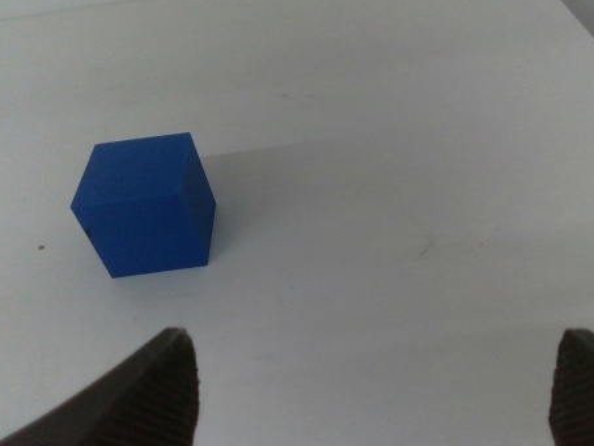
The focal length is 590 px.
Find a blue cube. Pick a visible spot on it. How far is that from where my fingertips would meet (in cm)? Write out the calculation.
Where the fingertips would meet: pixel (378, 367), depth ≈ 11.9 cm
Blue cube: pixel (145, 203), depth ≈ 27.6 cm
Forward = object depth - fingertip depth = 27.6 - 11.9 = 15.7 cm
Right of the fingertips ≈ -10.0 cm
Down from the fingertips ≈ -3.4 cm
Total distance = √(forward² + right² + down²) = √(15.7² + (-10.0)² + (-3.4)²) = 18.9 cm
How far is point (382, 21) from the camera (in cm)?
50.4
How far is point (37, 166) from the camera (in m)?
0.391
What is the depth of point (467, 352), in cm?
25.7
